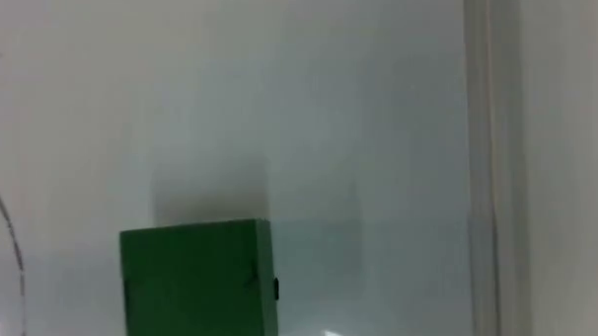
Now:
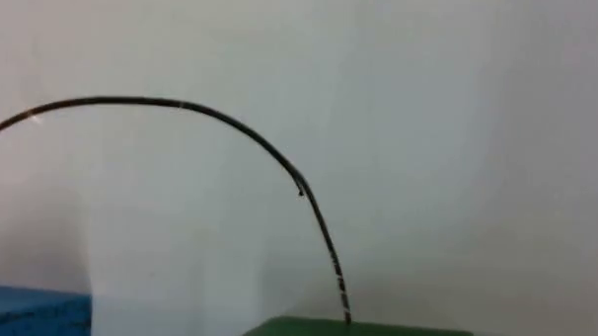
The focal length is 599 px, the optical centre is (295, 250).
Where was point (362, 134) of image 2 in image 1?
[24, 133]
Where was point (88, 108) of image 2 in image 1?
out of view
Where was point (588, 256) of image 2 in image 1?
[148, 186]
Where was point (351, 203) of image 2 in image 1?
[23, 173]
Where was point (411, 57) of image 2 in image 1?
[44, 88]
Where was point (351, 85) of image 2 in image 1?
[14, 106]
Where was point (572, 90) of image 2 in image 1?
[128, 99]
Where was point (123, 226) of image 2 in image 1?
out of view
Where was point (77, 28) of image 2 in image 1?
out of view
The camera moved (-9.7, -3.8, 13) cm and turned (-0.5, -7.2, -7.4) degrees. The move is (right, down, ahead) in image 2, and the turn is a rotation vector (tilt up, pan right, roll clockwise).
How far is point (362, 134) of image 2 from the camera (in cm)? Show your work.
Match in image 1: (24, 133)
Lens distortion: small
With the camera's turn undone = (24, 133) rotated by (0.5, 7.2, 7.4) degrees = (126, 105)
Disparity in x = 126 - 362 = -236 px
Pixels from centre = 126 - 295 = -169 px
Depth = (focal length * move right - pixels from centre * move ahead) / disparity = (599 * (-9.7) - (-169) * 13) / (-236) = (-5810.3 - (-2197)) / (-236) = -3613.3 / (-236) = 15.3 cm
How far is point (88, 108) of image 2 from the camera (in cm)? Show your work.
Match in image 1: out of view, so can't triangulate
Estimated depth ~ 17.4 cm
